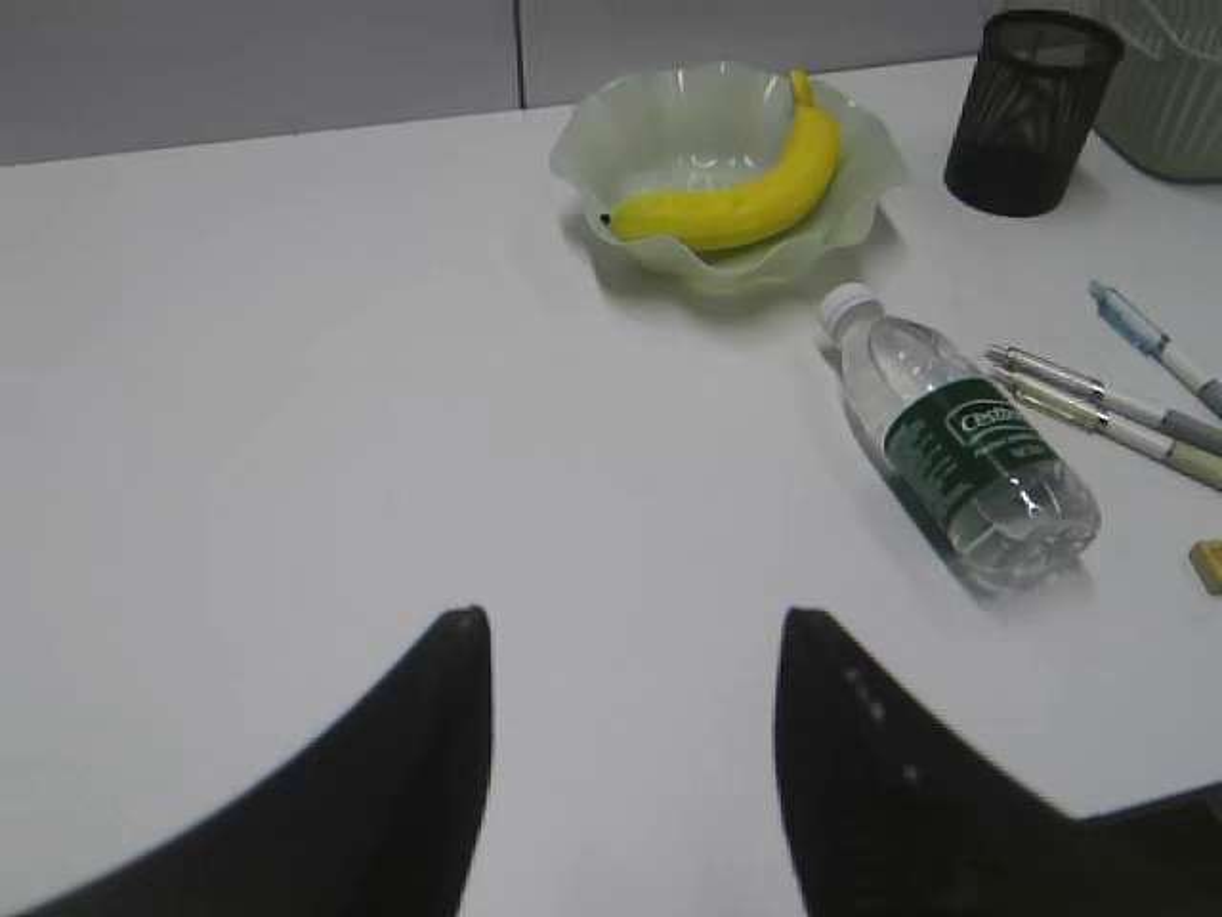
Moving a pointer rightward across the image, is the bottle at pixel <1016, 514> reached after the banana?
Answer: yes
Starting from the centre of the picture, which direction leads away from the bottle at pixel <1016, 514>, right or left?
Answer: left
